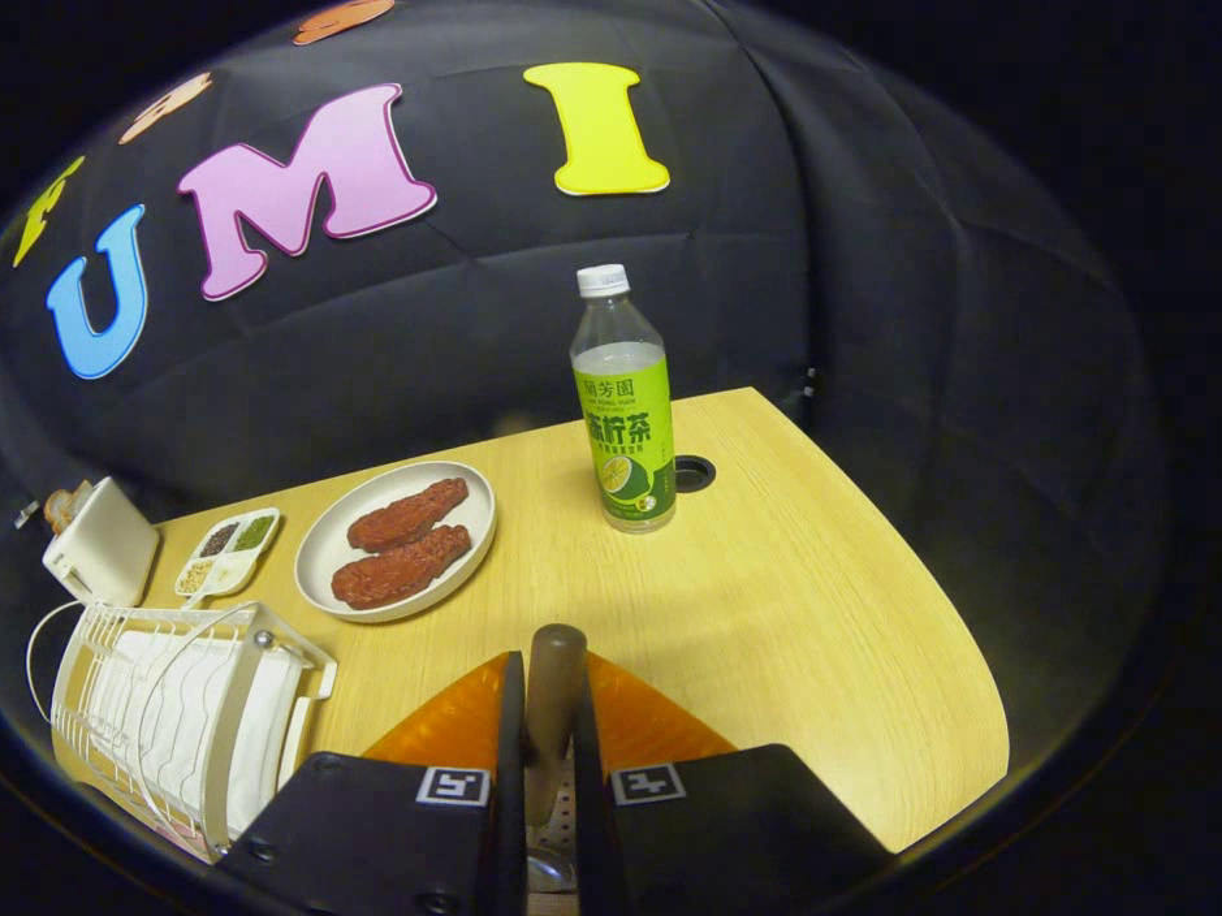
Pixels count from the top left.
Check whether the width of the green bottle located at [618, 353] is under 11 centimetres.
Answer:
Yes
